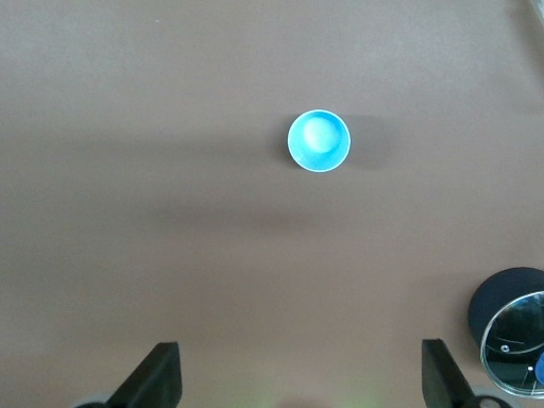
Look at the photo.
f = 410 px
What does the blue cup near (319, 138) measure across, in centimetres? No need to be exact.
about 8 centimetres
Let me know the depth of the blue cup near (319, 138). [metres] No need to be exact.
about 0.56 metres
